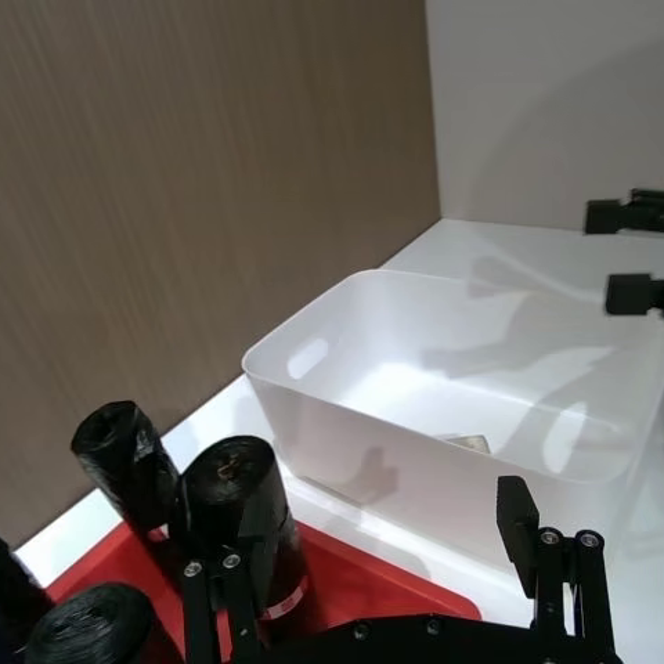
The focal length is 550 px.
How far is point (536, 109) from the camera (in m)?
0.775
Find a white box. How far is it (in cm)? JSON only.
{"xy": [399, 363], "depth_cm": 58.4}
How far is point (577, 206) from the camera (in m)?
0.802
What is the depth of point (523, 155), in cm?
81.4
